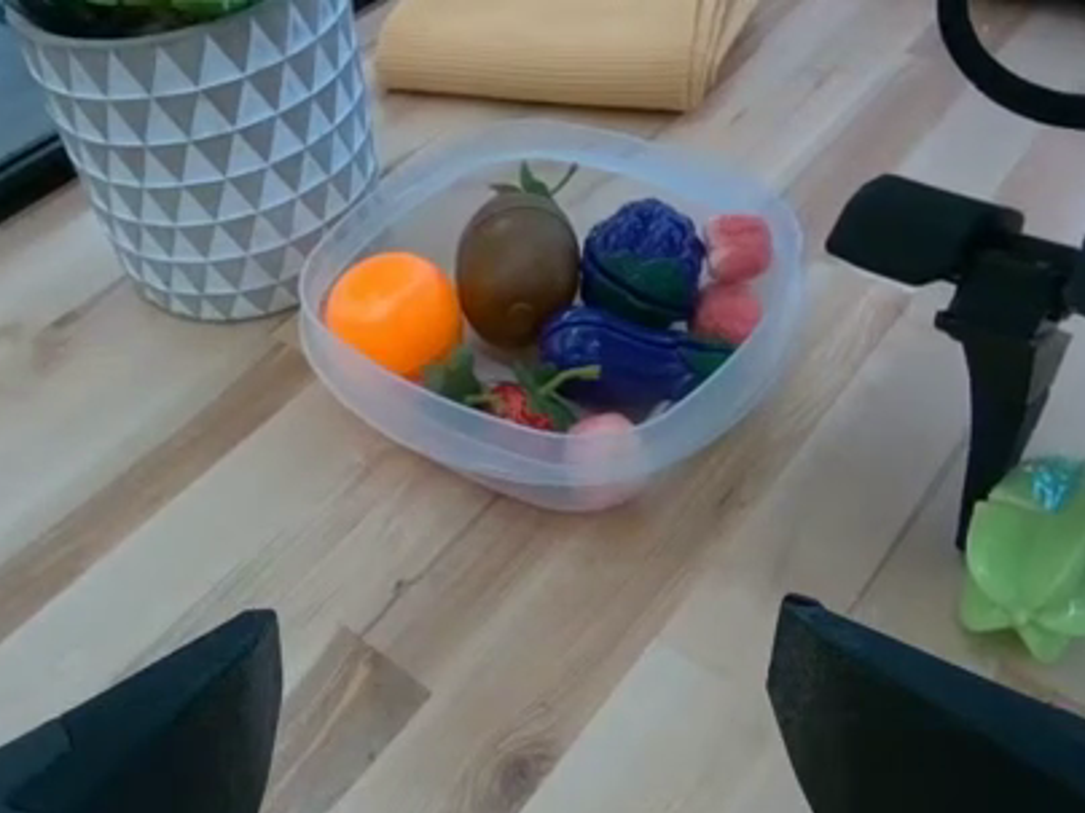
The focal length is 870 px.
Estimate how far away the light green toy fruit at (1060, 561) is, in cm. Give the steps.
Real size ≈ 6.1 cm
Edges: (1060, 457), (1060, 656)
Size in the image = 656 - 457 = 199 px
Distance = focal length × real size / size in the image = 870 × 6.1 / 199 = 26.7 cm
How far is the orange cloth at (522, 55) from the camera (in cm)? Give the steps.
Real size ≈ 19.1 cm
Edges: (377, 55), (723, 55)
Size in the image = 723 - 377 = 346 px
Distance = focal length × real size / size in the image = 870 × 19.1 / 346 = 48.0 cm
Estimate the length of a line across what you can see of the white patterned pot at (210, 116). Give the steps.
Real size ≈ 12.2 cm
Edges: (77, 167), (375, 154)
Size in the image = √((375 - 77)² + (167 - 154)²) = 298 px
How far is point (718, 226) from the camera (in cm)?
32.3
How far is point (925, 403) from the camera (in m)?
0.33
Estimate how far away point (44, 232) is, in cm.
45.4
